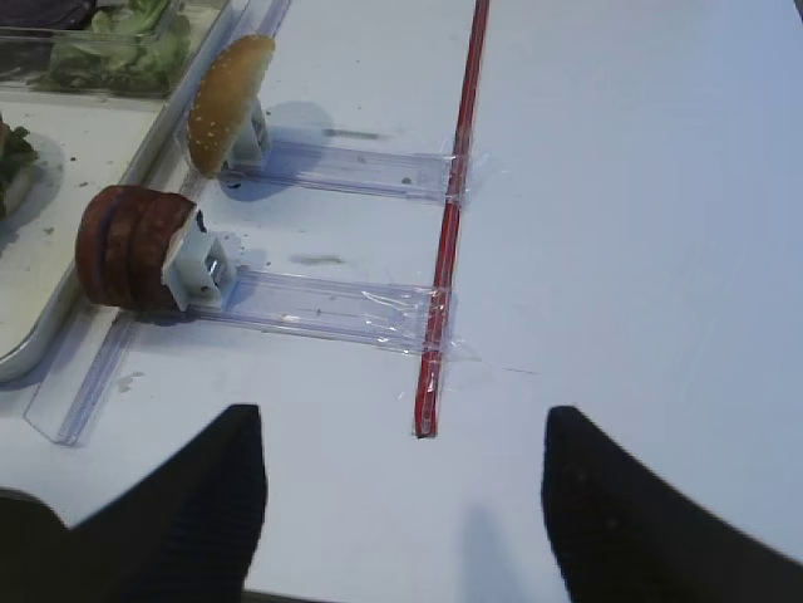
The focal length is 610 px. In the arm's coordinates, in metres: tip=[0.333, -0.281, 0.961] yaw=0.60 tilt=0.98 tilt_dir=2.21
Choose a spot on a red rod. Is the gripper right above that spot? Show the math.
Red rod: at (456, 191)
Where the gripper would land: (426, 591)
Offset right in the picture ≈ 0.025 m
Offset up in the picture ≈ 0.233 m
Picture right, in the arm's axes = (cos(yaw), sin(yaw)) = (cos(0.60), sin(0.60)) = (0.825, 0.565)
Picture up, in the arm's axes = (-sin(yaw), cos(yaw)) = (-0.565, 0.825)
Move = offset right × picture right + offset up × picture up = 0.025 × (0.825, 0.565) + 0.233 × (-0.565, 0.825) = (-0.111, 0.206) m
Target = tip + move = (0.333, -0.281) + (-0.111, 0.206) = (0.222, -0.075) m
Distance to move = √((-0.111)² + 0.206²) = 0.234 m
Lined up (within 0.02 m)? 0.234 ≥ 0.02, so no
